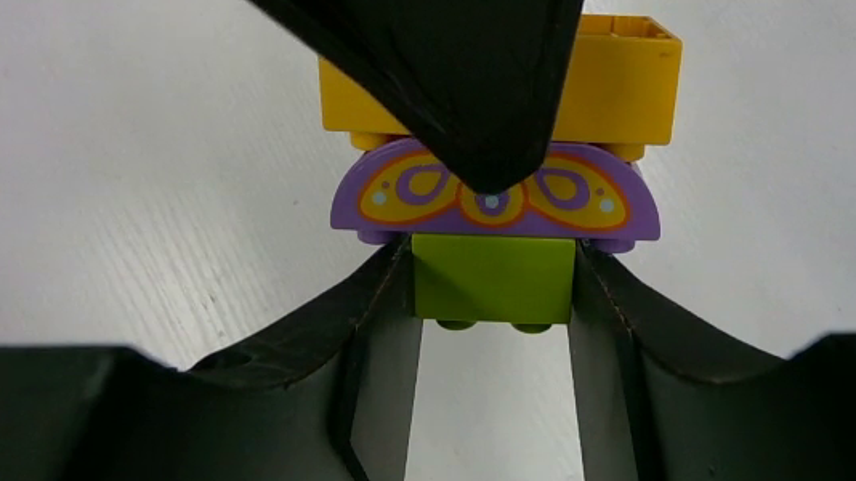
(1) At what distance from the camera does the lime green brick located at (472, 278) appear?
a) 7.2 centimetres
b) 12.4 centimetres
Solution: b
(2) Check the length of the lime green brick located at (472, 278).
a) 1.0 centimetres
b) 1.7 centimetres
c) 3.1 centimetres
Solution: c
